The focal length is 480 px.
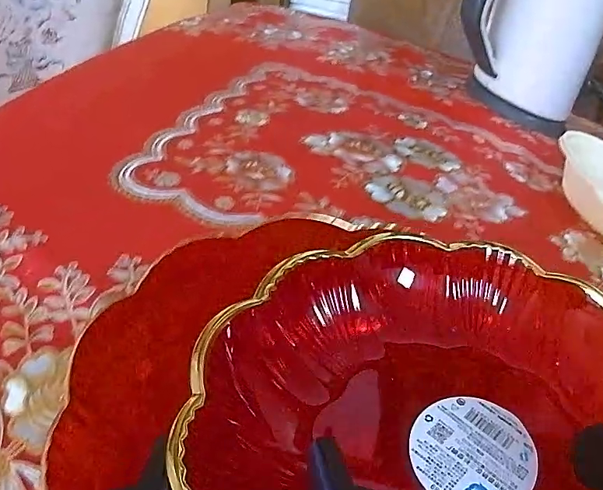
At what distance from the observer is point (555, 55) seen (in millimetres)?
459

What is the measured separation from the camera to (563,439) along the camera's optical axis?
0.14 metres

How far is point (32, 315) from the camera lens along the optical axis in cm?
19.9

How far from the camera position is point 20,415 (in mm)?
160

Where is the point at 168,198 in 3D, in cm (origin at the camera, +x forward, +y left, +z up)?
(27.9, 7.8, 2.9)

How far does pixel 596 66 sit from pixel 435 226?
95.4 cm

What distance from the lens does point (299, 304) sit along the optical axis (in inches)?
5.90

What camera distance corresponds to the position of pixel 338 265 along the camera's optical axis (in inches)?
6.29

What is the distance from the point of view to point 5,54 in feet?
2.00

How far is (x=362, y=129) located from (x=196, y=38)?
26.4cm

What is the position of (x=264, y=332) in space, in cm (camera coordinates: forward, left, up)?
(13.9, 1.1, -2.6)

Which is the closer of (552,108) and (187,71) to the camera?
(187,71)

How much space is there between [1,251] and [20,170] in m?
0.08

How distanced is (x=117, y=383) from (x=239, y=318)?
0.152 ft

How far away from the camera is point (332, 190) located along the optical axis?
1.029 ft

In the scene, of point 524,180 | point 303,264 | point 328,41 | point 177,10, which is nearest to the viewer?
point 303,264

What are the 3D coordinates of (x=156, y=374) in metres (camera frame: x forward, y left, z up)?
(0.148, 0.047, -0.042)

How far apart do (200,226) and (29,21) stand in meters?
0.61

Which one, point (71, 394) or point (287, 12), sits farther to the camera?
point (287, 12)

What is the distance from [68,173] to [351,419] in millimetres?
245

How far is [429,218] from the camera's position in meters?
0.31

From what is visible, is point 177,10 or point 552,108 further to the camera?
point 177,10

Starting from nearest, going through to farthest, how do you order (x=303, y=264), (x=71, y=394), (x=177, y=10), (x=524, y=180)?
(x=71, y=394) < (x=303, y=264) < (x=524, y=180) < (x=177, y=10)
